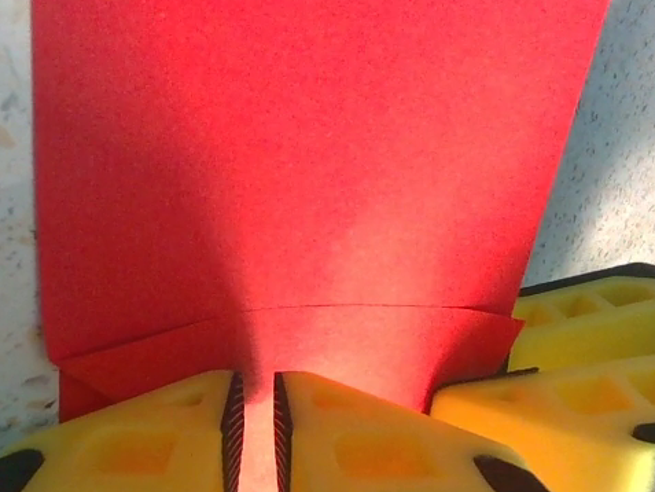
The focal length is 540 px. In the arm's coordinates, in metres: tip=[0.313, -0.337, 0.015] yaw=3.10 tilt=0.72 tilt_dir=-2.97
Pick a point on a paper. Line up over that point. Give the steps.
Paper: pixel (304, 117)
Spot straight below the gripper: (253, 392)
Offset right in the picture: about 0.009 m
Offset up in the picture: about 0.047 m
Picture right, in the arm's axes = (cos(yaw), sin(yaw)) = (cos(3.10), sin(3.10)) = (-0.999, 0.042)
Picture up, in the arm's axes = (-sin(yaw), cos(yaw)) = (-0.042, -0.999)
Move = offset right * picture right + offset up * picture up = 0.009 * (-0.999, 0.042) + 0.047 * (-0.042, -0.999) = (-0.011, -0.047) m
Goal = tip + move = (0.313, -0.337) + (-0.011, -0.047) = (0.302, -0.384) m
Length of the move = sqrt((-0.011)^2 + (-0.047)^2) = 0.048 m
Already lined up (within 0.02 m)? 0.048 >= 0.02, so no
